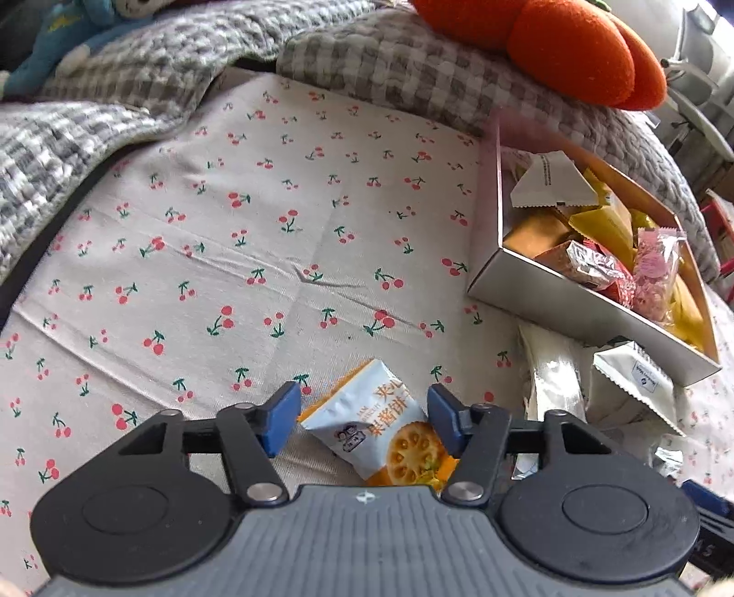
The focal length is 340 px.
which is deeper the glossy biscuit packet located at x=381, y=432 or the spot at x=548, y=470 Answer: The glossy biscuit packet located at x=381, y=432 is further away.
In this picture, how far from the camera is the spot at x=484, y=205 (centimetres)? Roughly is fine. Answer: About 22 cm.
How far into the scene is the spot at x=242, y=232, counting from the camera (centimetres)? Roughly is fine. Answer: Its depth is about 20 cm.
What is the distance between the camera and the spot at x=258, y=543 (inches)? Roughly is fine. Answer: Maybe 2 in.
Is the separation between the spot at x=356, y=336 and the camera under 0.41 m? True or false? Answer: True.
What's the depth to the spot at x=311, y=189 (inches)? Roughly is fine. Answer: Looks like 9 in.
